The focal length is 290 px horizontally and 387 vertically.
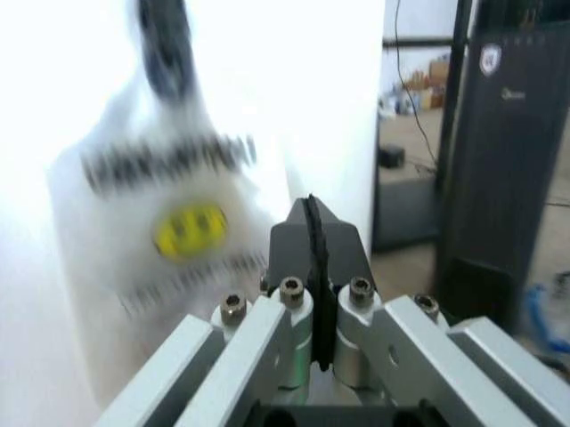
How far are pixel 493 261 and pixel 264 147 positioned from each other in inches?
25.57

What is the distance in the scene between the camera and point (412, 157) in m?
2.085

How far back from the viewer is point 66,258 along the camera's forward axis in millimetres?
352

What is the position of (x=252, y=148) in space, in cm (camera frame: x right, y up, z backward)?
(-4.7, 7.5, -43.9)

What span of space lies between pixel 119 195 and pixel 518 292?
909mm

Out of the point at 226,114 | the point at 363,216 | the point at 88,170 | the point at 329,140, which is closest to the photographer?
the point at 88,170

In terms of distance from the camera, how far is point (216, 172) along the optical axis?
0.432m

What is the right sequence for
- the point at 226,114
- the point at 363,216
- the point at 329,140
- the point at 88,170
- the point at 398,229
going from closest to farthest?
the point at 88,170
the point at 226,114
the point at 329,140
the point at 363,216
the point at 398,229

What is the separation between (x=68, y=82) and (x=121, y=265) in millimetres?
182

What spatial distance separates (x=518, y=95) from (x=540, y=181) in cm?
15.9

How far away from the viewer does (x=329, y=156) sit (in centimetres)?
64.9

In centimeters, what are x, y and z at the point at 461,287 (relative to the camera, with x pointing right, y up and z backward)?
(48.5, -15.1, -77.9)

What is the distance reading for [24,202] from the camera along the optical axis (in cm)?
34.5

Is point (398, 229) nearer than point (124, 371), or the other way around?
point (124, 371)

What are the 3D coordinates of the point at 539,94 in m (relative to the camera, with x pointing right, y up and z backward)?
(0.540, 0.188, -0.606)

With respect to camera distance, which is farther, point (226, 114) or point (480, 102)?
point (480, 102)

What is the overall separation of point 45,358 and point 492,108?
35.63 inches

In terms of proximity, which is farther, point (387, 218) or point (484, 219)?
point (387, 218)

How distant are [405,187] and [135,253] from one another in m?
1.374

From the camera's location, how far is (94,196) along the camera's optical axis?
1.175 ft

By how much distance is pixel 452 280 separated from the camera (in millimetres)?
794

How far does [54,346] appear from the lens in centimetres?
39.5

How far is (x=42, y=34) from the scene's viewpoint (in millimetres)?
324
